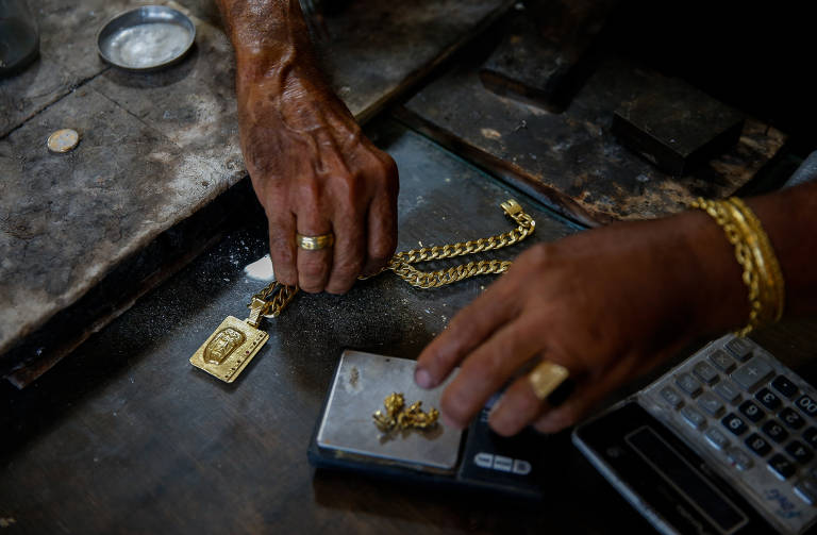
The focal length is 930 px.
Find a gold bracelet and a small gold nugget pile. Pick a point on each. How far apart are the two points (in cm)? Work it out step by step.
Gold bracelet: at (751, 260), depth ≈ 48.4 cm
Small gold nugget pile: at (403, 415), depth ≈ 52.9 cm
Offset in the image plane ≈ 20.2 cm
Depth offset = 52.9 - 48.4 = 4.5 cm
Total distance = √(offset in the image plane² + depth offset²) = √(20.2² + 4.5²) = 20.7 cm
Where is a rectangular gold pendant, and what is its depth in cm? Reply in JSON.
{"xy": [229, 349], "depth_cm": 58.1}
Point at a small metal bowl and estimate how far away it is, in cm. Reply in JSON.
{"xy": [146, 38], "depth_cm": 74.8}
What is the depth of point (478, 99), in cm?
72.1
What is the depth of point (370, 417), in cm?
53.2
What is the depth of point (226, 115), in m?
0.68
